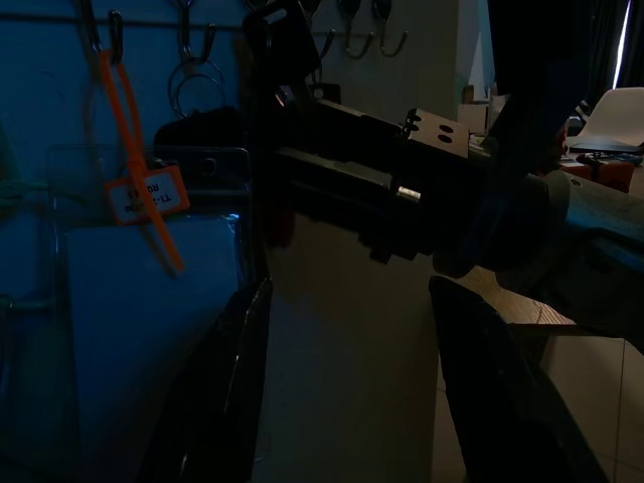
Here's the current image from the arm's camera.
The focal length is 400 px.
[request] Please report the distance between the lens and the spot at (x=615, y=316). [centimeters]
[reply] It's 15.0 cm away.
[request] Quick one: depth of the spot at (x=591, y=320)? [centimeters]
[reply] Roughly 15.5 cm.
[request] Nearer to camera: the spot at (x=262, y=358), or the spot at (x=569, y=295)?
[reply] Looks like the spot at (x=262, y=358).
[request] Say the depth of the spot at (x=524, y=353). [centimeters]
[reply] Somewhere near 7.6 cm.
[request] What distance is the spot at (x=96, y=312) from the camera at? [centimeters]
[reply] It's about 9.8 cm away.
